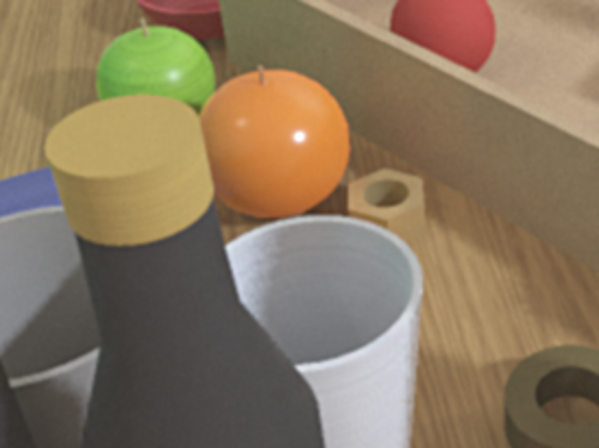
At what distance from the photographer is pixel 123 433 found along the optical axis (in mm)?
254

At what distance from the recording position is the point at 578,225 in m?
0.502

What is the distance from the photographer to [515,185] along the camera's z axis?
0.528 meters

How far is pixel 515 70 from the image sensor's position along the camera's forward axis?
26.00 inches

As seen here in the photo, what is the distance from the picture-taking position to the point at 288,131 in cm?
52.5

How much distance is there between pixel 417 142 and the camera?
58.1 centimetres
